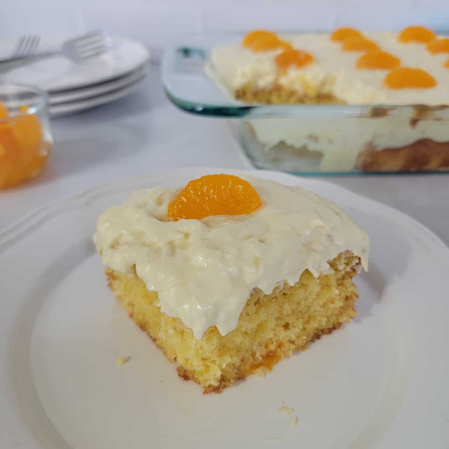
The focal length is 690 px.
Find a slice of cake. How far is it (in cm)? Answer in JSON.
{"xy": [231, 271], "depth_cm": 22.2}
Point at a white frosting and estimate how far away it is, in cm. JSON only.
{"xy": [223, 250], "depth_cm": 22.7}
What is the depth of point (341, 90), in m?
0.365
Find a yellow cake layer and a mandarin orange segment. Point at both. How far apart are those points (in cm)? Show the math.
Yellow cake layer: pixel (253, 328), depth ≈ 23.8 cm
Mandarin orange segment: pixel (214, 198), depth ≈ 24.9 cm
Gap across the image ≈ 4.7 cm
Depth gap = 24.9 − 23.8 = 1.1 cm
Distance = √(gap across the image² + depth gap²) = √(4.7² + 1.1²) = 4.8 cm
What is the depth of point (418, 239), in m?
0.272
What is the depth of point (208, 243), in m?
0.231
